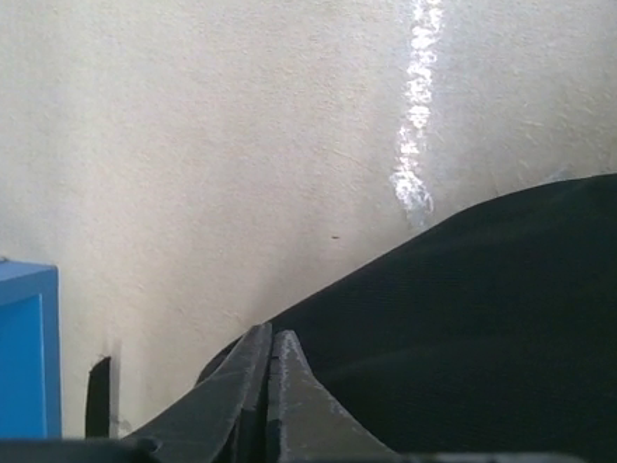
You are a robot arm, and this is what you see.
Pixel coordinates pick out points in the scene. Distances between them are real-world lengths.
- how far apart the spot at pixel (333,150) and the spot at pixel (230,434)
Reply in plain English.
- They're about 17.5 centimetres apart.
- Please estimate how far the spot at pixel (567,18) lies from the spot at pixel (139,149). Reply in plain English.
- My estimate is 19.2 centimetres.
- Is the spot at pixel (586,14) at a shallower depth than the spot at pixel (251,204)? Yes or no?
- Yes
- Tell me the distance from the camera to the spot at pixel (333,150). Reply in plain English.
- Somewhere near 23.9 centimetres.
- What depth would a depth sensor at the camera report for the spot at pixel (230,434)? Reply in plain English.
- Maybe 7.8 centimetres.
